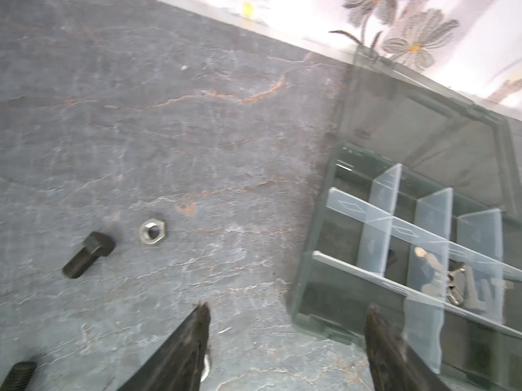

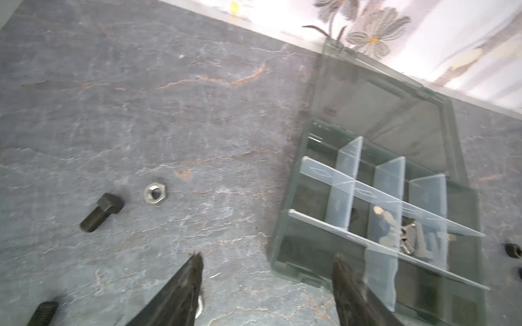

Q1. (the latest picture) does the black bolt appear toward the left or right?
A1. left

